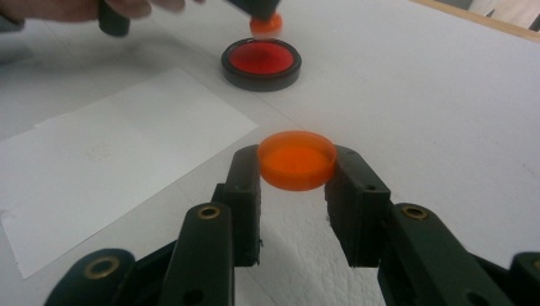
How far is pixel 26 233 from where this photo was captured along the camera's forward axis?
0.139 metres

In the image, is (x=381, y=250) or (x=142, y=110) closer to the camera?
(x=381, y=250)

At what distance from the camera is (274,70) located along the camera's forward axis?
0.224 meters

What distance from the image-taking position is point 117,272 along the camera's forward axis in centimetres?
5.4

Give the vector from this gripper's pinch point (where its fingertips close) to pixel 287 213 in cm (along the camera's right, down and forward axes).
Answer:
(0.1, 2.7, 4.0)

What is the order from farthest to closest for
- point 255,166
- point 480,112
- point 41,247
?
point 480,112 → point 41,247 → point 255,166

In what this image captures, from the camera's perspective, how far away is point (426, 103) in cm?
22.2

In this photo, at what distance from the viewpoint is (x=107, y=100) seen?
0.693ft

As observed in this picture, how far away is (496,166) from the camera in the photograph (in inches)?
7.07

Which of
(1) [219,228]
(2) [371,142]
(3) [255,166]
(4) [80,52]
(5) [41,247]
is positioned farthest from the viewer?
(4) [80,52]

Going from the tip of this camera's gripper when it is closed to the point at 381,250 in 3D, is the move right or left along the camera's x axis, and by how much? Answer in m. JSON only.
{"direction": "right", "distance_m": 0.022}

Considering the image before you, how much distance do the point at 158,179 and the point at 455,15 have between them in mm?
436

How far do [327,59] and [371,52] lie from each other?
4.8 centimetres

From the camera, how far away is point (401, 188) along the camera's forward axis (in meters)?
0.166

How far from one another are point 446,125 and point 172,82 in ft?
0.713

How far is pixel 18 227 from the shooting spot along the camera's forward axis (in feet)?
0.463

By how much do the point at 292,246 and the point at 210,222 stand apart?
0.083m

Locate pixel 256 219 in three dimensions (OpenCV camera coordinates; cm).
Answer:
(-0.4, 1.9, 7.7)

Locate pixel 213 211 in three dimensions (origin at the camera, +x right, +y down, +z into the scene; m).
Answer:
(-0.015, 0.015, 0.073)

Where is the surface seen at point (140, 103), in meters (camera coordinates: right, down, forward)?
(-0.098, -0.037, 0.210)

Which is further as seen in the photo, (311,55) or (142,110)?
(311,55)

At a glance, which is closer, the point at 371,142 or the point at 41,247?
the point at 41,247

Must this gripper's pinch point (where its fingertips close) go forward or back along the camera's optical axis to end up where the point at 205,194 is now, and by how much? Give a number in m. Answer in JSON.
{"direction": "forward", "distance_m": 0.046}

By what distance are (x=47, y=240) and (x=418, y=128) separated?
0.780 feet

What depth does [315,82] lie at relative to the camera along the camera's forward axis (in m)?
0.237

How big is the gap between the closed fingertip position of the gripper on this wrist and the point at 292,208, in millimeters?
49

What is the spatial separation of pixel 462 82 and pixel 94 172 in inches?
11.75
